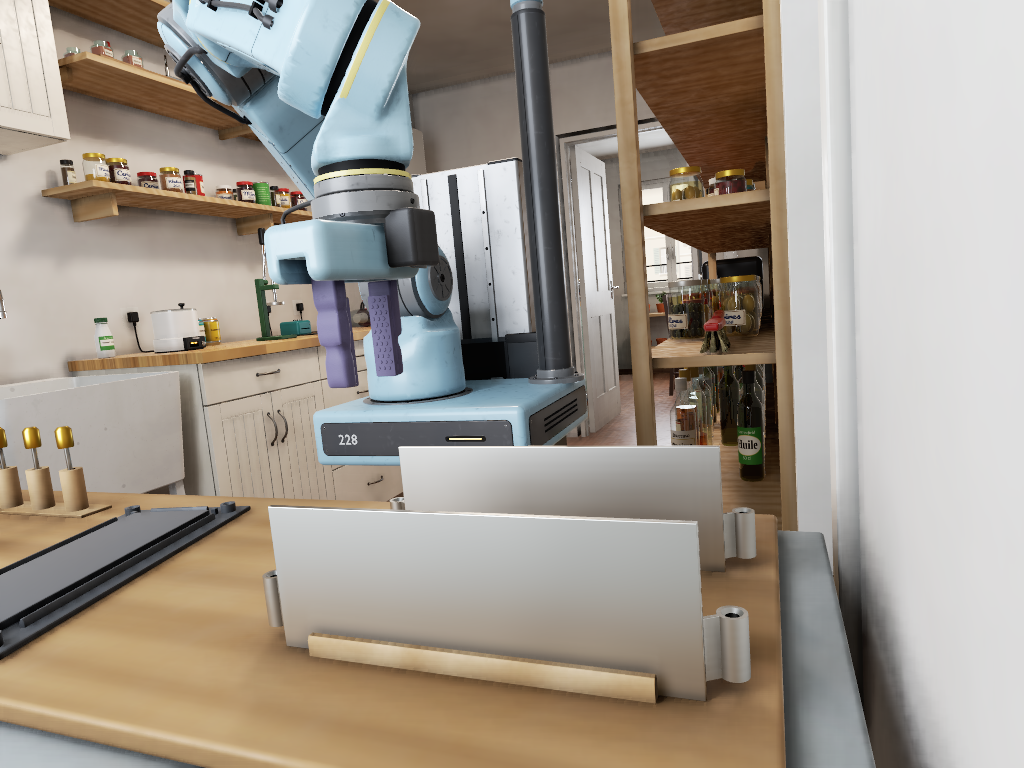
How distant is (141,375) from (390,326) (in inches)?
79.49

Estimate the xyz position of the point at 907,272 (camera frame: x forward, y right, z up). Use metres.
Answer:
(0.235, 0.139, 0.039)

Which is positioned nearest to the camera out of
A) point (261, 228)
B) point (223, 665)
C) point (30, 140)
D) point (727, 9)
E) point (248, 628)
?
point (223, 665)

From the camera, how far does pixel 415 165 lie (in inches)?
164.00

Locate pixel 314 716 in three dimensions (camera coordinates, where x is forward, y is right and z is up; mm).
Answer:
(264, -78, -132)

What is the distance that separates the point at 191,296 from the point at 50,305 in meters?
0.614

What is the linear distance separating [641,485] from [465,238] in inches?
33.40

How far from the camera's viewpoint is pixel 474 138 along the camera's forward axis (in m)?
4.633

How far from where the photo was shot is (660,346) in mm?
1583

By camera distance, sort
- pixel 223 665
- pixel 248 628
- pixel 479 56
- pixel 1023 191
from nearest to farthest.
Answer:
pixel 1023 191, pixel 223 665, pixel 248 628, pixel 479 56

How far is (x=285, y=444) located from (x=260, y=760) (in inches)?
93.92

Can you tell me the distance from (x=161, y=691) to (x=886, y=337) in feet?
1.140

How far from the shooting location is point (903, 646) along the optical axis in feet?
0.885

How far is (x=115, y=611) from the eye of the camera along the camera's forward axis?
0.381 meters

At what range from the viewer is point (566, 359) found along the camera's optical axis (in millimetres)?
1045

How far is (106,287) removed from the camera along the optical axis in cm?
249.9

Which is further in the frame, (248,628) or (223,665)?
(248,628)

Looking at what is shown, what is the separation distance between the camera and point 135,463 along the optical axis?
1.928 meters

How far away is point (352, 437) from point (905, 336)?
782 mm

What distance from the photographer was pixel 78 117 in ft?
7.939

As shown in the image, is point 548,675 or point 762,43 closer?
point 548,675

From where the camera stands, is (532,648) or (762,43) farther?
(762,43)

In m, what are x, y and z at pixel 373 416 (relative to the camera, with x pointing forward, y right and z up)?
(0.913, -0.189, -0.044)
